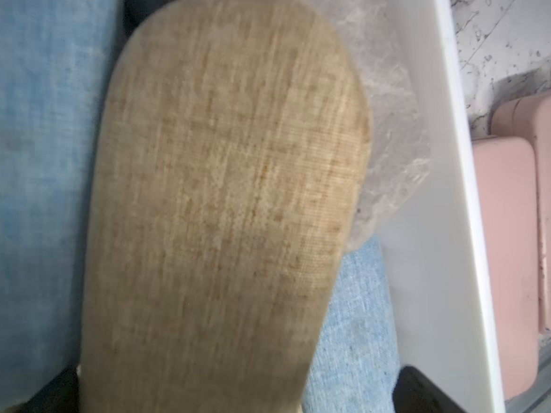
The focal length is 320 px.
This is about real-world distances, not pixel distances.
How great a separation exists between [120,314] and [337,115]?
67mm

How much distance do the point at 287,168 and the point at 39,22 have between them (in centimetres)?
5.8

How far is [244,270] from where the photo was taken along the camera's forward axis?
74 millimetres

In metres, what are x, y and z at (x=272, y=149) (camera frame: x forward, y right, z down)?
(0.071, -0.001, -0.012)

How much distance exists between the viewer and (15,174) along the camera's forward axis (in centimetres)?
5.9

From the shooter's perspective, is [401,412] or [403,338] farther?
[403,338]

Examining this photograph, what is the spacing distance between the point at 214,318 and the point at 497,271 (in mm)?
200

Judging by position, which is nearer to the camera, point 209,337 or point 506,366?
point 209,337

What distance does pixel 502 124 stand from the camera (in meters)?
0.236

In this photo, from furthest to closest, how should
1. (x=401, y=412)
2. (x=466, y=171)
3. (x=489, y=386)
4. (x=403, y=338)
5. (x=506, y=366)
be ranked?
(x=506, y=366)
(x=403, y=338)
(x=489, y=386)
(x=466, y=171)
(x=401, y=412)

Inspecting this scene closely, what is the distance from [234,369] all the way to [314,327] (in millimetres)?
22

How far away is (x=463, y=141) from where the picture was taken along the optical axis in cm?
11.9

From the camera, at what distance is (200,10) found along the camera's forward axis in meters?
0.066

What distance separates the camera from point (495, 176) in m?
0.203

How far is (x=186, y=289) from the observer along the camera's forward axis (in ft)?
0.239

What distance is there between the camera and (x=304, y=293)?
7.8cm

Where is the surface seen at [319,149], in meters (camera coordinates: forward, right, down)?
(0.073, 0.009, -0.012)

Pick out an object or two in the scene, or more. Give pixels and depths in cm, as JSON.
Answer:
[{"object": "tilted tan case", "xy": [226, 210], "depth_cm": 7.1}]
